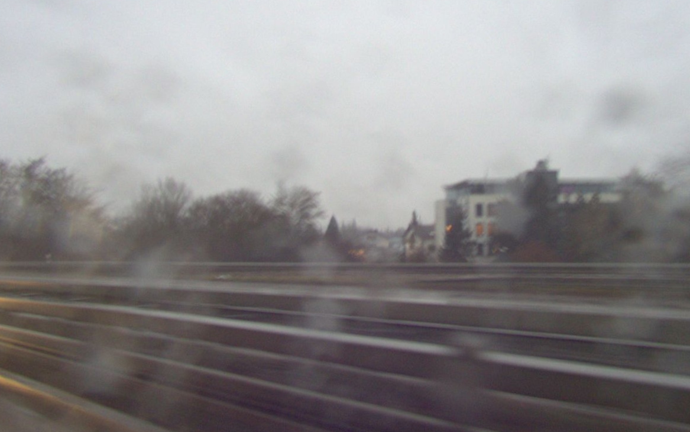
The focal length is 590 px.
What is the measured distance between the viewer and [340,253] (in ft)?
175

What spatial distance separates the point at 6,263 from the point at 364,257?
34.4 m

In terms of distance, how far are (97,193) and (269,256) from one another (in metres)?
21.2

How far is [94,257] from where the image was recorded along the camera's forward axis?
44268 millimetres

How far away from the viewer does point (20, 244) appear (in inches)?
2263

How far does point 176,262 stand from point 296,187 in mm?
26341

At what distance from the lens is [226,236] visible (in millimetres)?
72506

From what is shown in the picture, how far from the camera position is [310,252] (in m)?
57.6

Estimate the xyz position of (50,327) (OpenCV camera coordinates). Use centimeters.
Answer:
(-512, 189, 1033)

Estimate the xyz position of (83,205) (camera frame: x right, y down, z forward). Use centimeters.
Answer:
(-2107, -83, 4819)

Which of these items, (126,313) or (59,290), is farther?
(59,290)

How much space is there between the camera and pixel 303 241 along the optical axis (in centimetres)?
5856

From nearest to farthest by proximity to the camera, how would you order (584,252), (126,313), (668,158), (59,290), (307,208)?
1. (126,313)
2. (59,290)
3. (668,158)
4. (307,208)
5. (584,252)

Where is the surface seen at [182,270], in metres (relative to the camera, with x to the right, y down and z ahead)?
(-8.43, 2.76, 30.80)

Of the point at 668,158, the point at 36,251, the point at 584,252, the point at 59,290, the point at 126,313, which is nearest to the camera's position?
the point at 126,313

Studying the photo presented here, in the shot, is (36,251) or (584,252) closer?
(36,251)

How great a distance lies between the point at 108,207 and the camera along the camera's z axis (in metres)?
49.2

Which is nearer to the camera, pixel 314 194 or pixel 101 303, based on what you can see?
pixel 101 303

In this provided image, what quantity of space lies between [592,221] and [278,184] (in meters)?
43.4

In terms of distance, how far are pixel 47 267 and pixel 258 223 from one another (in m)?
24.0

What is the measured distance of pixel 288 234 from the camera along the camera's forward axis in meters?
57.9

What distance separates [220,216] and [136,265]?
3688 cm

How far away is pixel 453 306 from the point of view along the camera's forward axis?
13.5 feet
